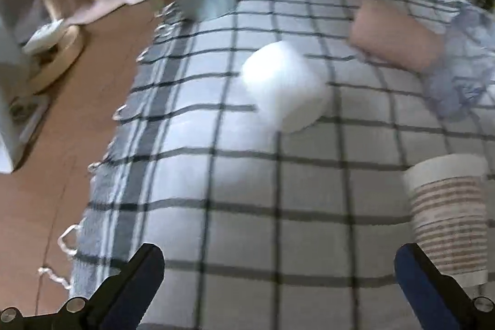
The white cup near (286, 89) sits 230 millimeters from the camera.
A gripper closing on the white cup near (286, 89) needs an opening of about 83 millimeters.
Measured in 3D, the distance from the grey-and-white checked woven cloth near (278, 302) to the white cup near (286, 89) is 169 millimeters.
